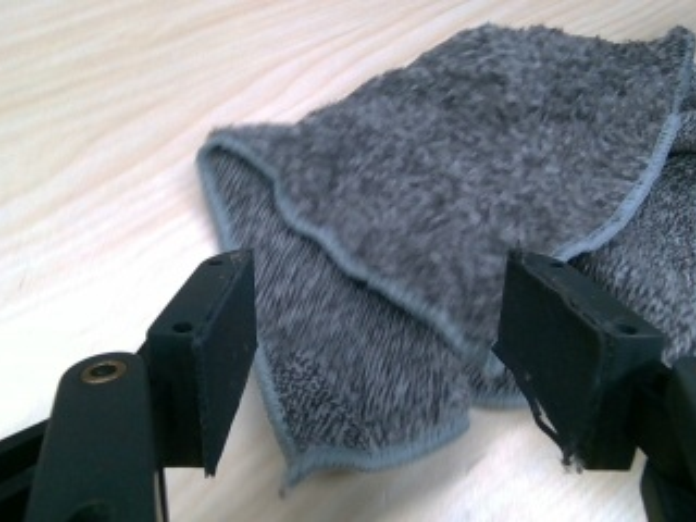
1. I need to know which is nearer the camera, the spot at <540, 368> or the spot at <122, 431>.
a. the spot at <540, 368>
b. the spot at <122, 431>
b
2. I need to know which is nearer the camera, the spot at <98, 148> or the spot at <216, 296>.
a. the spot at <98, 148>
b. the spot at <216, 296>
b
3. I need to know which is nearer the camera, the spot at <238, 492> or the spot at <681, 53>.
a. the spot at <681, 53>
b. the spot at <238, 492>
b
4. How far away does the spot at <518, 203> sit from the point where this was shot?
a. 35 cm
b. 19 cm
b
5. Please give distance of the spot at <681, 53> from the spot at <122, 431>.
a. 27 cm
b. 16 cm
a
